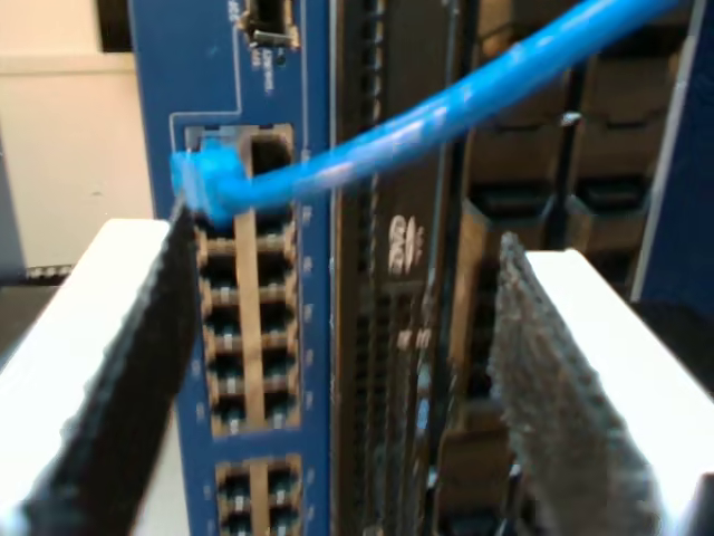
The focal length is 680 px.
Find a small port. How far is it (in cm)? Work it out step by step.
Pixel: (266, 22)
Endpoints: (240, 24), (293, 24)
Apparent span = 293 - 240 = 53 px
Physical span ≈ 1.2 cm
Depth = focal length * physical span / apparent span = 680 * 1.2 / 53 = 15.4 cm
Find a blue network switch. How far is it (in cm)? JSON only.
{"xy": [234, 72], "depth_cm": 16.0}
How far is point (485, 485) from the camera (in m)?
0.208
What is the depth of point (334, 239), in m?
0.178
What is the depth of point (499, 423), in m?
0.197
